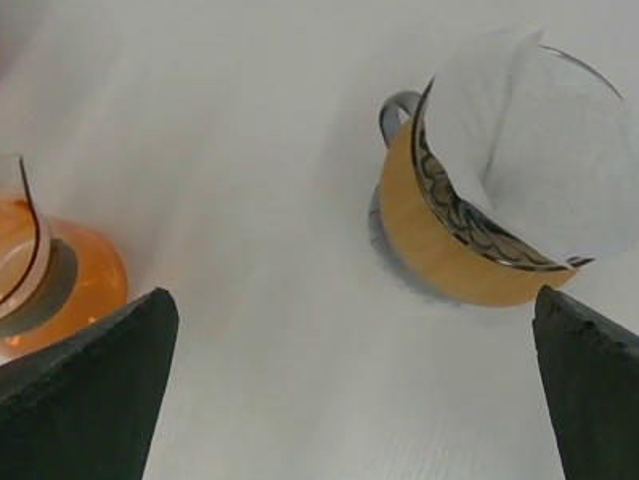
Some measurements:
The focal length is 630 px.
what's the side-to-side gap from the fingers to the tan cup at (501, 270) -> right: 6.5 cm
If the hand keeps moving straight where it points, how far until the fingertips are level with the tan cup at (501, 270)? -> approximately 9.0 cm
